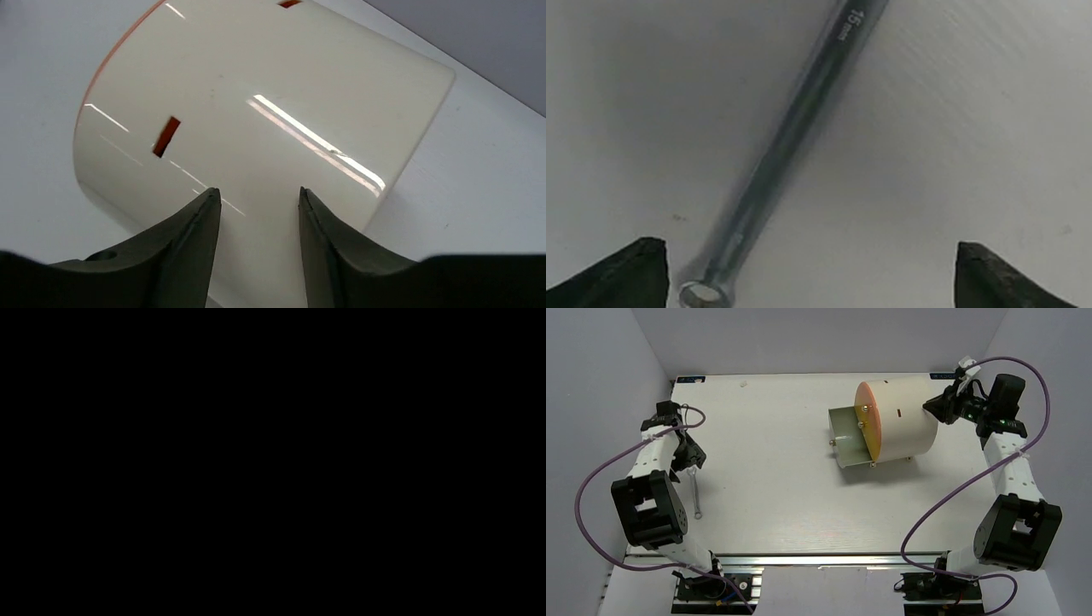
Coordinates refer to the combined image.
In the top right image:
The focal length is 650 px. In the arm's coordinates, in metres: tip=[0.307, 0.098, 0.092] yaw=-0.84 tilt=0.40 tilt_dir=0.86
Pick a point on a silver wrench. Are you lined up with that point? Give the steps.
Silver wrench: at (819, 83)
Going straight down, the gripper lands at: (830, 119)
Offset right in the image ~ -0.004 m
Offset up in the image ~ 0.013 m
Image right, in the arm's axes = (cos(yaw), sin(yaw)) = (cos(-0.84), sin(-0.84)) = (0.667, -0.745)
Image up, in the arm's axes = (-sin(yaw), cos(yaw)) = (0.745, 0.667)
Move = offset right * image right + offset up * image up = -0.004 * (0.667, -0.745) + 0.013 * (0.745, 0.667) = (0.007, 0.012) m
New position = tip + move = (0.307, 0.098) + (0.007, 0.012) = (0.314, 0.110) m
Length of the move = sqrt(0.007**2 + 0.012**2) = 0.014 m
Lined up (within 0.02 m)? 0.014 < 0.02, so yes
